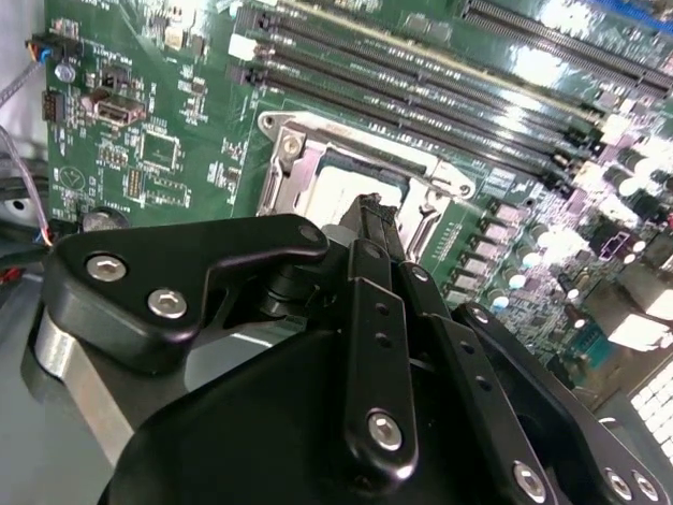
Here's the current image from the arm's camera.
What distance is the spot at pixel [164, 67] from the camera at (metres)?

0.175 metres

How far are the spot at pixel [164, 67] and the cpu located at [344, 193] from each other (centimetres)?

9.2 centimetres

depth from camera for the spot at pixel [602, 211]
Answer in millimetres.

200 millimetres

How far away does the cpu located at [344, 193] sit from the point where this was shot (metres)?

0.193 metres

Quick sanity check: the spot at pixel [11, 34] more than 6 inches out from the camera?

yes

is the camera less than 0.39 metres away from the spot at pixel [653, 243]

yes

